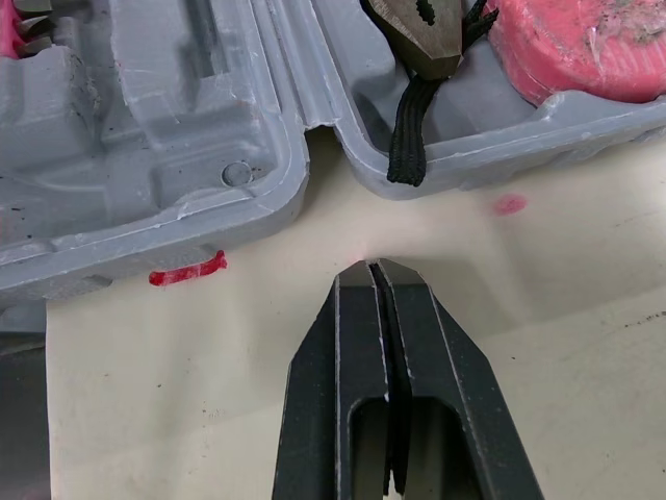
How far away from the viewer does the spot at (x=43, y=433) sit?
Answer: Roughly 95 millimetres
Could you tell me how far apart the spot at (x=615, y=347) and the spot at (x=428, y=95) really are?
Answer: Roughly 79 millimetres
depth of the spot at (x=88, y=155)
Answer: Roughly 107 millimetres
Please tell me the depth of the spot at (x=611, y=39) as seen from the camera.
Answer: Roughly 98 millimetres
In this picture, how far from the camera is the spot at (x=593, y=96)?
Answer: Roughly 96 millimetres
How far is the spot at (x=615, y=347) from where the picture was taken?
Answer: Roughly 100 millimetres
Is the camera more than 200 millimetres away from the spot at (x=428, y=95)?
Answer: No
Distance, the spot at (x=134, y=103) to the spot at (x=593, y=96)?
Answer: Roughly 111 millimetres
